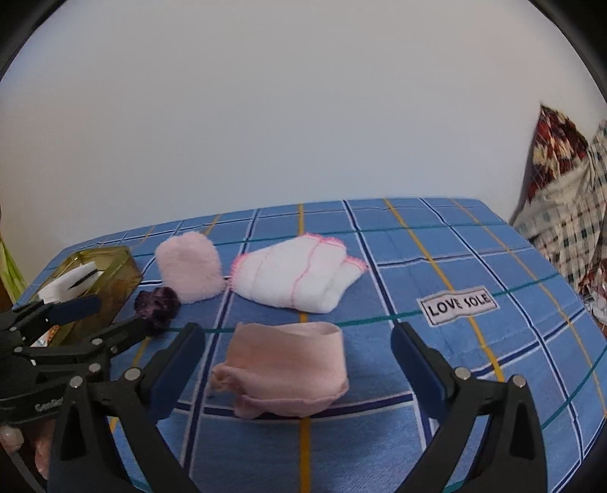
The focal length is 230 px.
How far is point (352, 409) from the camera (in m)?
0.127
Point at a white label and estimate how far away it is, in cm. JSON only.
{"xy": [443, 307], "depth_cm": 18.6}
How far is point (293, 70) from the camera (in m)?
0.283
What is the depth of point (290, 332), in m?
0.135
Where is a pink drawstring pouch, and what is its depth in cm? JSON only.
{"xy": [283, 370], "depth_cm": 12.5}
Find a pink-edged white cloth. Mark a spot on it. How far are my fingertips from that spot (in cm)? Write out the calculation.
Where the fingertips would meet: at (298, 323), depth ≈ 12.9 cm
Pink-edged white cloth: at (306, 272), depth ≈ 20.1 cm
Forward = object depth - fingertip depth = 20.1 - 12.9 = 7.2 cm
Right of the fingertips ≈ 0.7 cm
Down from the fingertips ≈ -2.5 cm
Distance = sqrt(forward^2 + right^2 + down^2) = sqrt(7.2^2 + 0.7^2 + (-2.5)^2) = 7.7 cm
